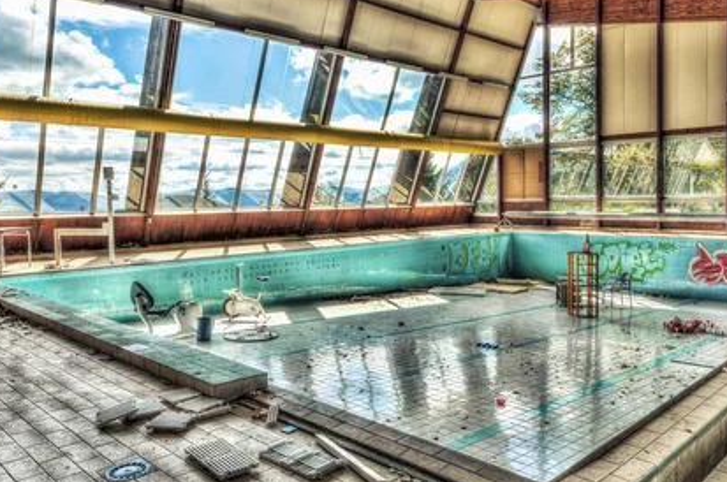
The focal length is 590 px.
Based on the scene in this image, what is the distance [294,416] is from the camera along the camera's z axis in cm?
335

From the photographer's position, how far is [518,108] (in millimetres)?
14746

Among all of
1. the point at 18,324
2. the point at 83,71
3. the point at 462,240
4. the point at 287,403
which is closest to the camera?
the point at 287,403

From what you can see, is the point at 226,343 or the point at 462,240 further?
the point at 462,240

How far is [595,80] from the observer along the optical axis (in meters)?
13.3

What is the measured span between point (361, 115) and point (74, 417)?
9621 millimetres

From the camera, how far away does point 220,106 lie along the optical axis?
10265 mm

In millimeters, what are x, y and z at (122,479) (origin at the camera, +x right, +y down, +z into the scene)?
(-1004, 1001, 2617)

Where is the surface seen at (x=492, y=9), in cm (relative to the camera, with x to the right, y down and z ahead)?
(296, -532, 1318)

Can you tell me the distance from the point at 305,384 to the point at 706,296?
8440mm

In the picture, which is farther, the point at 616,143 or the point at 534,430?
the point at 616,143

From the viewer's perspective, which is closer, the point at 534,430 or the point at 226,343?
the point at 534,430

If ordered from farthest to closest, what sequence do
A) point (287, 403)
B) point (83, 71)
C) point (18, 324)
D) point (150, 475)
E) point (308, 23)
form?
point (308, 23) > point (83, 71) > point (18, 324) > point (287, 403) > point (150, 475)

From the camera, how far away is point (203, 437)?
3.09m

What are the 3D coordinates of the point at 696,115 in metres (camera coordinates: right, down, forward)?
(7.12, -2.69, 11.93)

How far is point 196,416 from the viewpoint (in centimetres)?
332

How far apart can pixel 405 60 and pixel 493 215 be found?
5.20 meters

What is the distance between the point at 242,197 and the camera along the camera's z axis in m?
11.4

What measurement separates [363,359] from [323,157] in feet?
20.2

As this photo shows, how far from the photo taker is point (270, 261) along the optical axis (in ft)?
32.9

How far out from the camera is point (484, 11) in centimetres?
1306

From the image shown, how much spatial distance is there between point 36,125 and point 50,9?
1643 millimetres

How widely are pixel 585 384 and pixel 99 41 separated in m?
8.04
